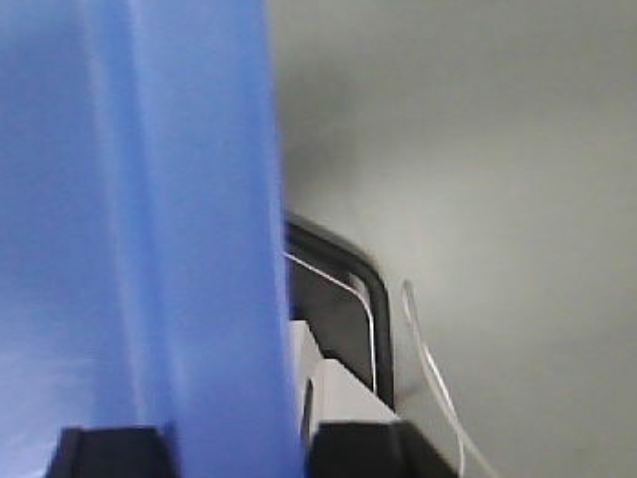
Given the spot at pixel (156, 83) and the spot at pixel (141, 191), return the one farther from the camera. The spot at pixel (141, 191)
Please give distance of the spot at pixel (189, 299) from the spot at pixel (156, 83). 1.0 in
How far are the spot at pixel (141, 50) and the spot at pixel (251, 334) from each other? 1.4 in
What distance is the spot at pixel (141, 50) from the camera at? 4.1 in
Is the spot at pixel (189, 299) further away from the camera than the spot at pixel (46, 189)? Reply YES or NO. NO
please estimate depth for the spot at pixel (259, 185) 4.0 in
